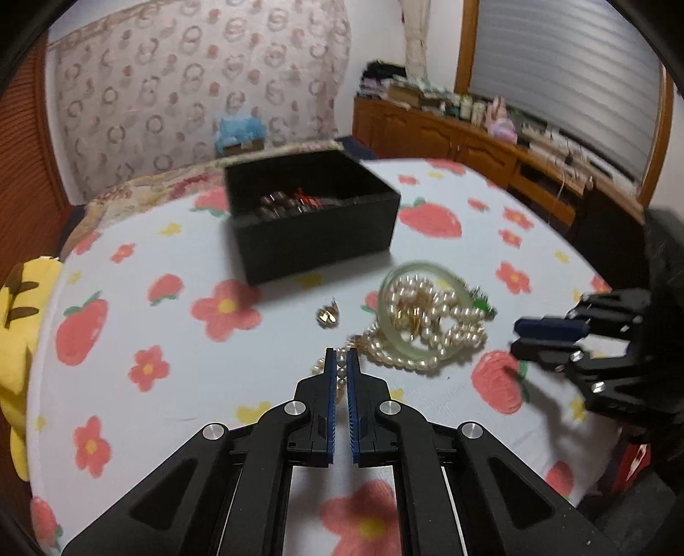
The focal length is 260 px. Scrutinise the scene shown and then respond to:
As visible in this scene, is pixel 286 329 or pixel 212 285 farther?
pixel 212 285

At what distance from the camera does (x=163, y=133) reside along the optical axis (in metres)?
1.314

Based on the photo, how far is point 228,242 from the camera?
0.230m

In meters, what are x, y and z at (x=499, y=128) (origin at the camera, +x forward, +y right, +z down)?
(1.028, 0.848, -0.874)

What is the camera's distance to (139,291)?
0.182m

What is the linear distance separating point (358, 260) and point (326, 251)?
0.033 meters

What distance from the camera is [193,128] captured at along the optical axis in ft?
4.667

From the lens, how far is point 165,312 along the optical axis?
0.170m

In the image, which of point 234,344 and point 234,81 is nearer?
point 234,344

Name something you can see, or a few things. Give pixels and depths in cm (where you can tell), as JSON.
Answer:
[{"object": "pale green bangle", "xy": [428, 312]}, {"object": "pearl necklace", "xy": [428, 342]}, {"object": "round table", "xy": [128, 428]}, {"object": "green pendant", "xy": [483, 302], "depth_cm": 18.6}, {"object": "small gold earring", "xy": [328, 316], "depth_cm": 17.8}, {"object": "yellow cushion", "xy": [22, 321]}]

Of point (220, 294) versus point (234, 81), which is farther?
point (234, 81)

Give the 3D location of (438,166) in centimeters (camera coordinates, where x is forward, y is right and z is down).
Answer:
(41.0, 17.3, -22.3)

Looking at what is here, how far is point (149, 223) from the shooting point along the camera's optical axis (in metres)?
0.253

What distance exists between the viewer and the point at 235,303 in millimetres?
182

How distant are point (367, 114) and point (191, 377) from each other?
226.5cm

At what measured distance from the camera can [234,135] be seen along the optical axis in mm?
1566

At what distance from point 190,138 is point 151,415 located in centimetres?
206.8
